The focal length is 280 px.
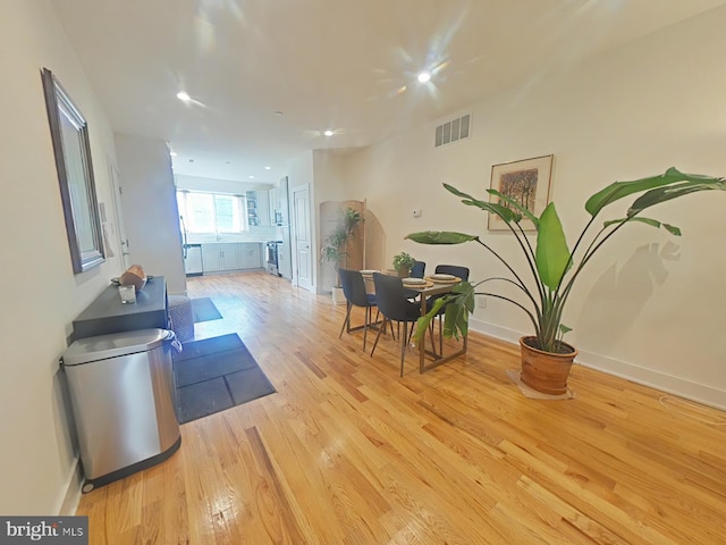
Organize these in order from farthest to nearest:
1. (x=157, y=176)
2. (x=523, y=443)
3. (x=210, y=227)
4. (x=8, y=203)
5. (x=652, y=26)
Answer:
(x=210, y=227) > (x=157, y=176) > (x=652, y=26) > (x=523, y=443) > (x=8, y=203)

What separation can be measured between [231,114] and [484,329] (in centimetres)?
420

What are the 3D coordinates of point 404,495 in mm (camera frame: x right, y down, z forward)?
(209, 1128, 1393)

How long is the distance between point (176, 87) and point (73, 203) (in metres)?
1.88

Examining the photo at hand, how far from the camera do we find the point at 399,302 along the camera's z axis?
2494 mm

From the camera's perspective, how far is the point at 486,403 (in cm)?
211

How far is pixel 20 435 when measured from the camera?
0.99m

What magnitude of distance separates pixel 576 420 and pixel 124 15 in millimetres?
4218

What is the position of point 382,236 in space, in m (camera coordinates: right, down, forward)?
(0.36, -0.64, 4.93)

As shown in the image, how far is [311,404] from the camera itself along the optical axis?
2096mm

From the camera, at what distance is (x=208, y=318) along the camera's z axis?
4109mm

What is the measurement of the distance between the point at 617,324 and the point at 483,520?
223cm

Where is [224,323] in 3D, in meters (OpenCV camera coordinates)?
(-1.97, 0.72, 3.91)

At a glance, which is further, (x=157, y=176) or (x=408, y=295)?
(x=157, y=176)

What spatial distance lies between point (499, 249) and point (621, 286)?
1.12 m

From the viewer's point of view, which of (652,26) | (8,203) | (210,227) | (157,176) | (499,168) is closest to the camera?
(8,203)

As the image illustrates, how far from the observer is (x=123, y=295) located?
1929mm

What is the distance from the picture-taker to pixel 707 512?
131 centimetres

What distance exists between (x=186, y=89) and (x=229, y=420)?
3.23m

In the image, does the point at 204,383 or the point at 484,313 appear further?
the point at 484,313

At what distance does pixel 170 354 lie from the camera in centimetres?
169

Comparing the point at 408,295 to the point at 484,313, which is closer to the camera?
the point at 408,295

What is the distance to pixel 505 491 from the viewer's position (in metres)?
1.42
